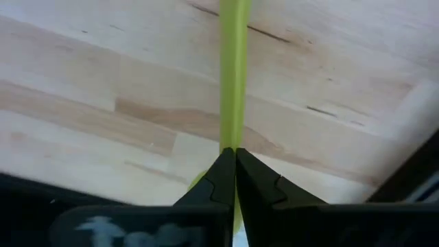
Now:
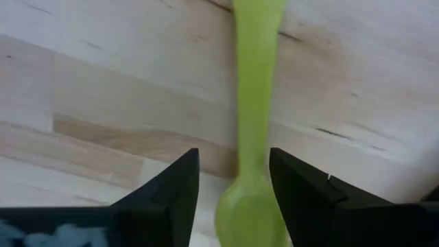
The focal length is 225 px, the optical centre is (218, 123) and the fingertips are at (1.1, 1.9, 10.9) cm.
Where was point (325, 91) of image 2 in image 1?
[309, 78]
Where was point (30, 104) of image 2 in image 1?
[101, 91]
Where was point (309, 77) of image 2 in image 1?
[296, 67]
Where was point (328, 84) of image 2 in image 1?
[311, 72]
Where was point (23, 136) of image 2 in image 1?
[93, 115]
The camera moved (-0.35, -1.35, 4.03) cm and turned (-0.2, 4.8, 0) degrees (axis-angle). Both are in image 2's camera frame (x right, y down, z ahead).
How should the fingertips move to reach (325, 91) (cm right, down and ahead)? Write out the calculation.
Same point in image 1: (309, 78)
Lens distortion: small
Corrected for the turn = (309, 78) rotated by (0.2, -4.8, 0) degrees = (288, 79)
Shift in x = 288 − 325 = -37 px
Pixels from centre = 288 − 218 = 70 px
Depth = (focal length × move right − pixels from centre × move ahead) / shift = (225 × (-0.35) − 70 × 4.03) / (-37) = (-78.75 − 282.1) / (-37) = -360.85 / (-37) = 9.8 cm
Right of the camera = (x − centre x) × depth / focal length = (325 − 218) × 9.8 / 225 = 4.7 cm
Down from the camera = (y − centre y) × depth / focal length = (91 − 123) × 9.8 / 225 = -1.4 cm
From the fingertips = (right, down, depth) − fingertips = (4.7, -1.4, 9.8) − (1.1, 1.9, 10.9) = (3.6, -3.3, -1.1) cm
If I closed now, would that point be between the fingertips? no
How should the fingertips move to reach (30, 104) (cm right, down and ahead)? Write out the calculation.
Same point in image 1: (101, 91)
Lens distortion: small
Corrected for the turn = (101, 91) rotated by (0.2, -4.8, 0) degrees = (76, 89)
Shift in x = 76 − 30 = 46 px
Pixels from centre = 76 − 218 = -142 px
Depth = (focal length × move right − pixels from centre × move ahead) / shift = (225 × (-0.35) − (-142) × 4.03) / 46 = (-78.75 − (-572.26)) / 46 = 493.51 / 46 = 10.7 cm
Right of the camera ≈ -9.1 cm
Down from the camera ≈ -0.9 cm
From the fingertips = (right, down, depth) − fingertips = (-9.1, -0.9, 10.7) − (1.1, 1.9, 10.9) = (-10.2, -2.8, -0.2) cm
If I closed now, would that point be between the fingertips? no
